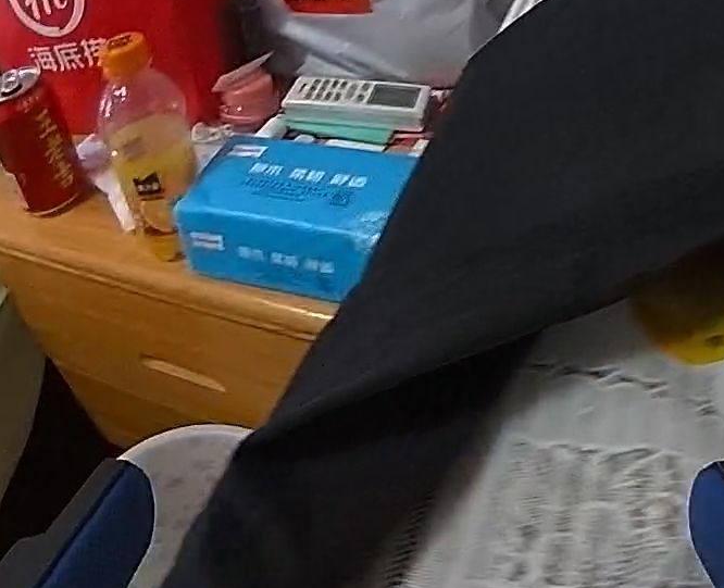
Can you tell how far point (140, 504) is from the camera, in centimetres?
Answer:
Approx. 10.8 cm.
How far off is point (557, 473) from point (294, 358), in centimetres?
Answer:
Approx. 31.5 cm.
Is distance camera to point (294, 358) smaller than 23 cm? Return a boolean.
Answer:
False
